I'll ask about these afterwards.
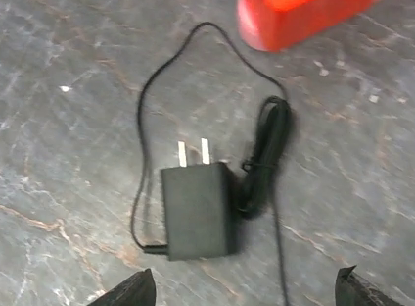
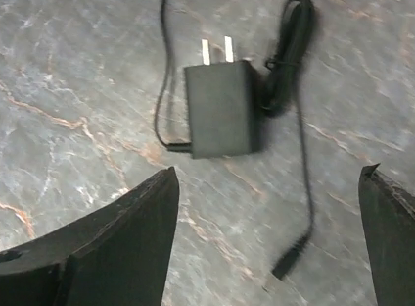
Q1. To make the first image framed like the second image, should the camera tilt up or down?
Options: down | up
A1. down

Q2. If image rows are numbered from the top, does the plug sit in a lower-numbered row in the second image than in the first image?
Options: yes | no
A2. yes

